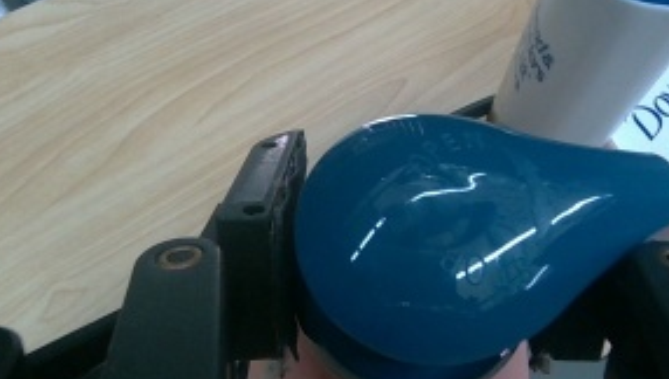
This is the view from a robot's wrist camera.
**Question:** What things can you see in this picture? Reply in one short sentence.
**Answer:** A pink container with a glossy blue lid is between black gripper jaws, with a white container with dark writing behind it on a wooden surface.

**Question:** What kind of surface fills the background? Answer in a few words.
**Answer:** Light wood-grain surface

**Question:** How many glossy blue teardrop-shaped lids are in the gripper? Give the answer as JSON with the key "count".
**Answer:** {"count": 1}

**Question:** the depth at the blue-capped pink bottle at (464, 237)? Use cm.
**Answer:** 7 cm.

